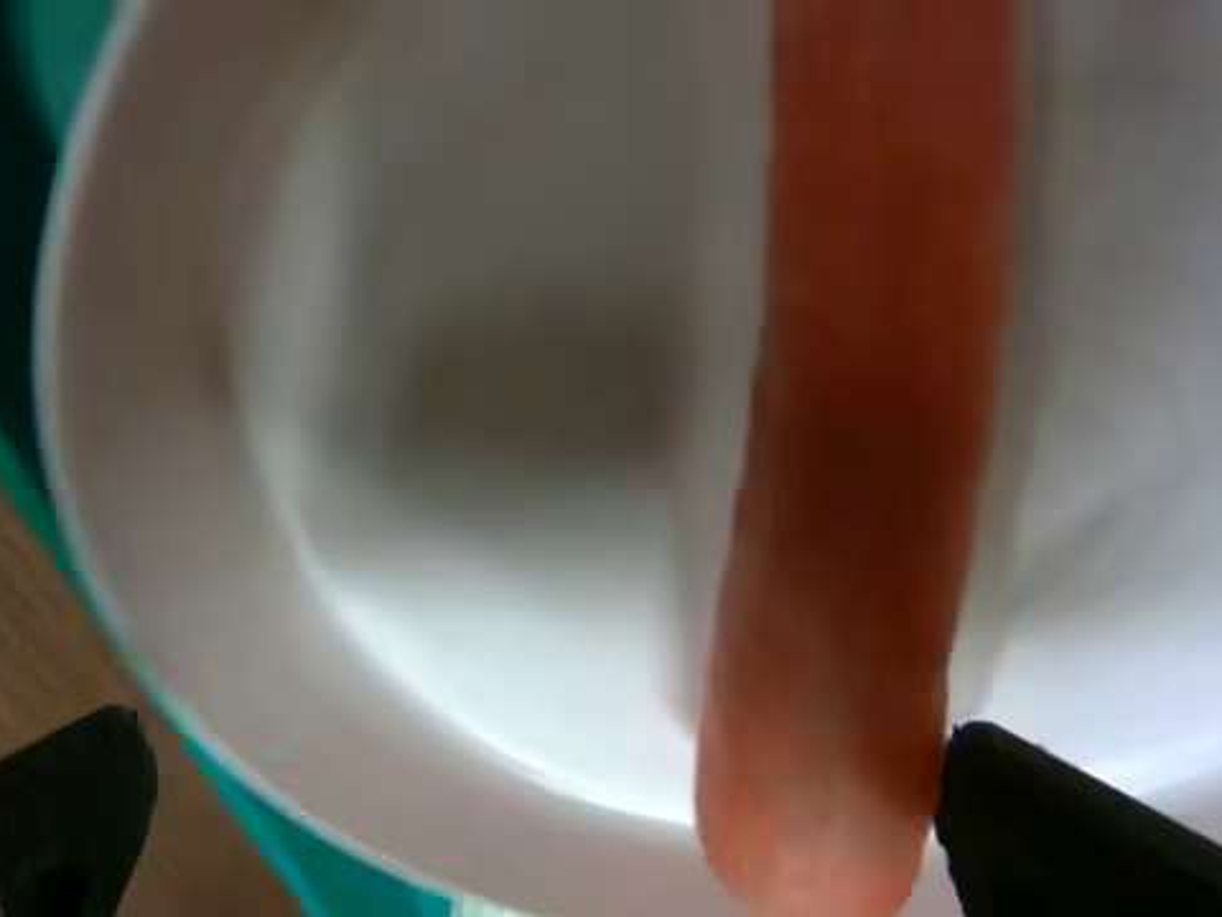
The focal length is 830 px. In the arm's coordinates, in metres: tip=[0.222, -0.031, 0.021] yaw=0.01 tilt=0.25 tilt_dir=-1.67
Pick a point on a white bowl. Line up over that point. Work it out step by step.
White bowl: at (400, 271)
Where the gripper would land: (546, 576)
Error right in the picture ≈ -0.017 m
Error up in the picture ≈ 0.045 m
Picture right, in the arm's axes = (cos(yaw), sin(yaw)) = (cos(0.01), sin(0.01)) = (1.000, 0.010)
Picture up, in the arm's axes = (-sin(yaw), cos(yaw)) = (-0.010, 1.000)
Move = error right × picture right + error up × picture up = -0.017 × (1.000, 0.010) + 0.045 × (-0.010, 1.000) = (-0.017, 0.045) m
New position = tip + move = (0.222, -0.031) + (-0.017, 0.045) = (0.205, 0.014) m
Length of the move = √((-0.017)² + 0.045²) = 0.048 m
Already lined up (within 0.02 m)? 0.048 ≥ 0.02, so no
